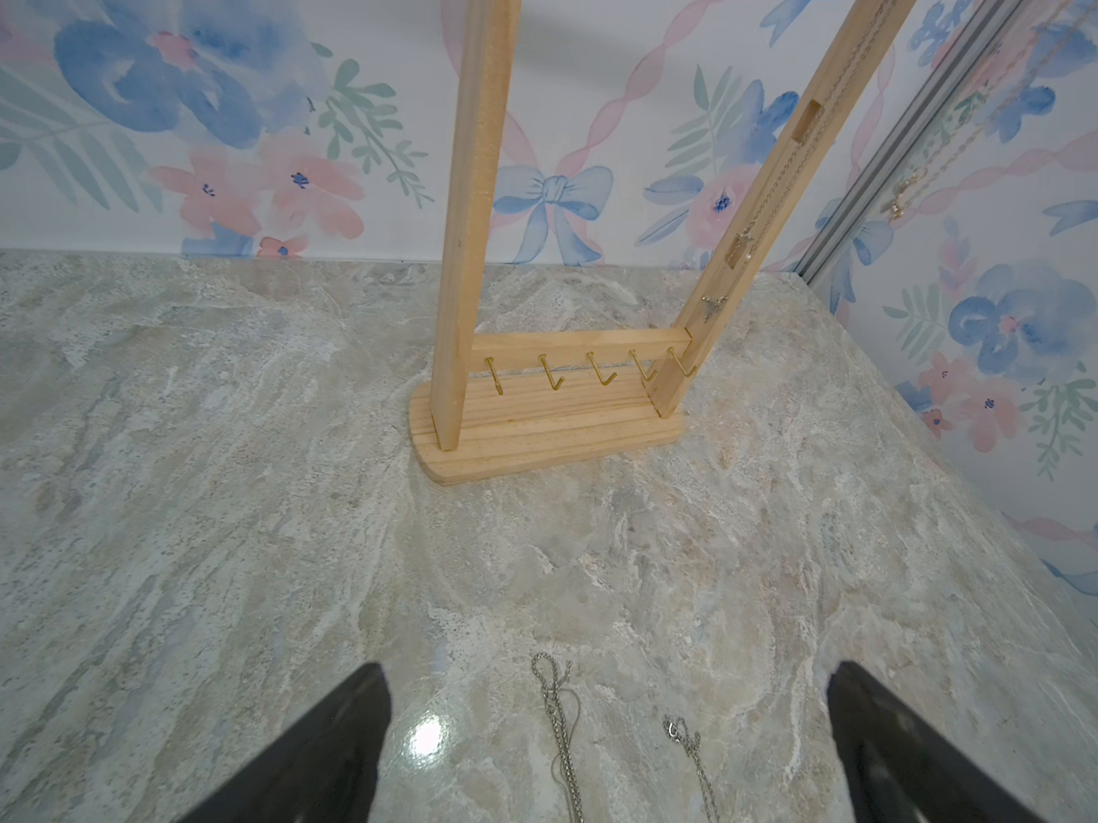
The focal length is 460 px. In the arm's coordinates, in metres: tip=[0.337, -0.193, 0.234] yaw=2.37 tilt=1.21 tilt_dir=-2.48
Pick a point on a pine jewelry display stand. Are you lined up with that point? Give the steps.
Pine jewelry display stand: pixel (495, 424)
Where the gripper would land if lowered straight down: (478, 786)
Gap right in the image ≈ -0.029 m (measured in the arm's xy plane; from this camera angle, the point appears right of the landing spot)
Gap up in the image ≈ 0.223 m
Image right, in the arm's axes = (cos(yaw), sin(yaw)) = (cos(2.37), sin(2.37)) = (-0.717, 0.697)
Image up, in the arm's axes = (-sin(yaw), cos(yaw)) = (-0.697, -0.717)
Move = gap right × image right + gap up × image up = -0.029 × (-0.717, 0.697) + 0.223 × (-0.697, -0.717) = (-0.135, -0.180) m
Target = tip + move = (0.337, -0.193) + (-0.135, -0.180) = (0.202, -0.373) m
Length of the move = √((-0.135)² + (-0.180)²) = 0.225 m
Lined up (within 0.02 m)? 0.225 ≥ 0.02, so no
